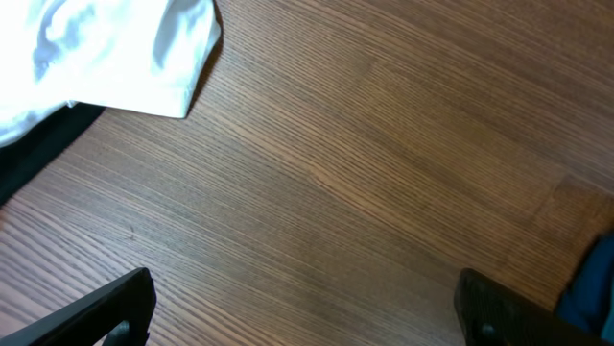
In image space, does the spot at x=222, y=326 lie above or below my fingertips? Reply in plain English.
In the picture, the spot at x=222, y=326 is below the fingertips.
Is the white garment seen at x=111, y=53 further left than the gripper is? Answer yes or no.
Yes
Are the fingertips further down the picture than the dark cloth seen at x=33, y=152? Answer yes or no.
Yes.
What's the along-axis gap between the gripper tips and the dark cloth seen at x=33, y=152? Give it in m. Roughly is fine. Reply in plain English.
To be level with the dark cloth seen at x=33, y=152, the gripper must still advance 0.14 m.
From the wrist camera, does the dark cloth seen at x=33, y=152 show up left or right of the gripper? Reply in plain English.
Aligning the TCP with the dark cloth seen at x=33, y=152 requires a shift to the left.
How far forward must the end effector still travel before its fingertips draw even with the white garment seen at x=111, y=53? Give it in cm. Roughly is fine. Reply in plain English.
Only counting the approach direction, the white garment seen at x=111, y=53 is forward of the fingertip plane by 14 cm.
